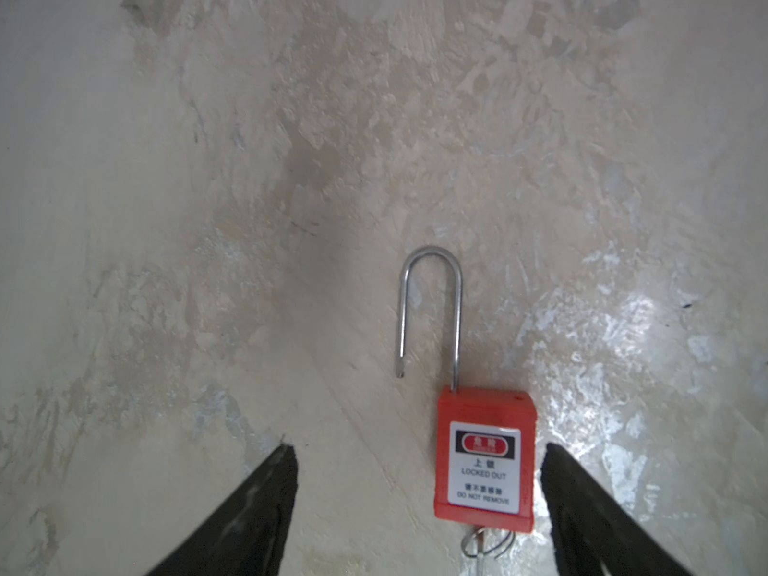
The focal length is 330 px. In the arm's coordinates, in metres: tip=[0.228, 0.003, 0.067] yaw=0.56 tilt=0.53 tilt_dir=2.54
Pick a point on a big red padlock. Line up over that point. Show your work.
Big red padlock: at (487, 421)
Spot straight below the gripper: (437, 418)
Error right in the image ≈ 0.020 m
Error up in the image ≈ 0.000 m
Image right, in the arm's axes = (cos(yaw), sin(yaw)) = (cos(0.56), sin(0.56)) = (0.847, 0.531)
Image up, in the arm's axes = (-sin(yaw), cos(yaw)) = (-0.531, 0.847)
Move = error right × image right + error up × image up = 0.020 × (0.847, 0.531) + 0.000 × (-0.531, 0.847) = (0.017, 0.011) m
Goal = tip + move = (0.228, 0.003) + (0.017, 0.011) = (0.245, 0.014) m
Length of the move = √(0.017² + 0.011²) = 0.02025 m
Already lined up (within 0.02 m)? 0.02025 ≥ 0.02, so no
